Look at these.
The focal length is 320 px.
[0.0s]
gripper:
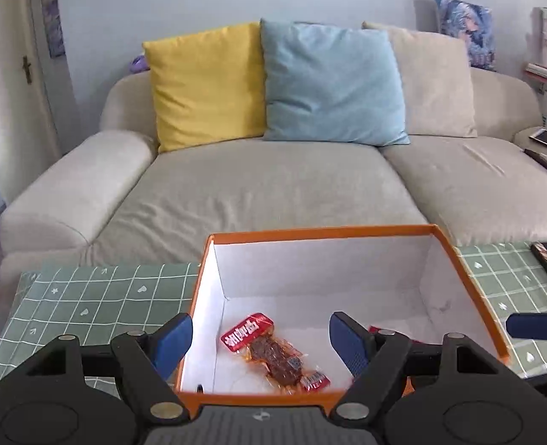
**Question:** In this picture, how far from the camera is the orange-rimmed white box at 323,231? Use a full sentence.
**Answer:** The camera's distance to the orange-rimmed white box at 323,231 comes out to 15.1 inches.

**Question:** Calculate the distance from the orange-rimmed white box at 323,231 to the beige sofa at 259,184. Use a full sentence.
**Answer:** The estimated distance from the beige sofa at 259,184 to the orange-rimmed white box at 323,231 is 14.2 inches.

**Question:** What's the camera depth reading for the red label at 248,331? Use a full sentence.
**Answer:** The camera sees the red label at 248,331 at a depth of 14.8 inches.

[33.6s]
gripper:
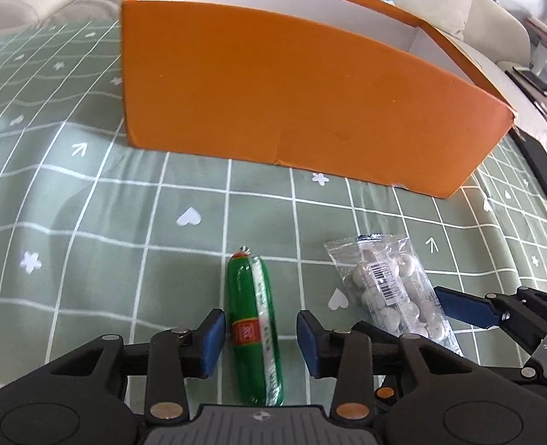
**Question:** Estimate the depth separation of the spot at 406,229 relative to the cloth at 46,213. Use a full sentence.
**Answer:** How much farther the spot at 406,229 is than the cloth at 46,213 from the camera: 2.9 inches.

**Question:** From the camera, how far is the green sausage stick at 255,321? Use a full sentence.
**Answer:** Looking through the camera, the green sausage stick at 255,321 is about 5.5 inches away.

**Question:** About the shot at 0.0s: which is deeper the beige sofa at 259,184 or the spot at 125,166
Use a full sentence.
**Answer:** Between the spot at 125,166 and the beige sofa at 259,184, the one that lies farther from the camera is the spot at 125,166.

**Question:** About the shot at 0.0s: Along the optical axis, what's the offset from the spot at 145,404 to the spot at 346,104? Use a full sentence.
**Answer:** Relative to the camera, the spot at 346,104 is deeper than the spot at 145,404 by 32.4 inches.

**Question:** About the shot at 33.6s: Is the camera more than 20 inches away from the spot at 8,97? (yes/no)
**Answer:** No

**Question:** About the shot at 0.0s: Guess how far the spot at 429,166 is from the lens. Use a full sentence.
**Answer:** The image puts the spot at 429,166 at a depth of 30.1 inches.

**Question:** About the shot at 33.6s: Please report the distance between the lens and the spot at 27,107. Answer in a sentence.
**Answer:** The camera's distance to the spot at 27,107 comes out to 8.8 inches.

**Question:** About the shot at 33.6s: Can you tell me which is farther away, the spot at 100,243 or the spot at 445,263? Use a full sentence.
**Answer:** For the spot at 100,243 versus the spot at 445,263, the deeper object is the spot at 445,263.

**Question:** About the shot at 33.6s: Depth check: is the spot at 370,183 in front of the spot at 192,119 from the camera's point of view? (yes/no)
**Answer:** No

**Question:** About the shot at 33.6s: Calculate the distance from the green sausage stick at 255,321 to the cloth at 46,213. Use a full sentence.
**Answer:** A string stretched from the green sausage stick at 255,321 to the cloth at 46,213 would measure 5.9 inches.

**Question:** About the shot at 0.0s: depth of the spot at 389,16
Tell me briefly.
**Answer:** The spot at 389,16 sits 42.5 inches from the camera.

